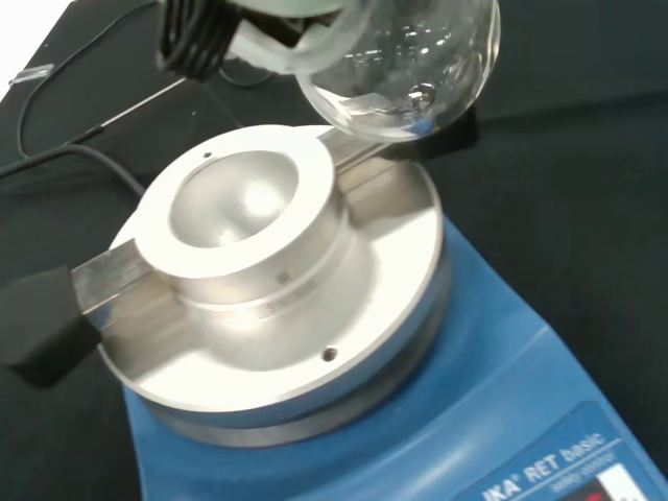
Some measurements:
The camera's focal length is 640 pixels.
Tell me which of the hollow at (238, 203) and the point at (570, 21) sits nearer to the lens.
the hollow at (238, 203)
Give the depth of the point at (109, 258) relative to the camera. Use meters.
0.240 m
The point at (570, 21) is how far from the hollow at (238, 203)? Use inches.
12.3 in
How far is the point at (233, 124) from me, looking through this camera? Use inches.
18.9 in
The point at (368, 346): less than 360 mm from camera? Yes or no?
yes
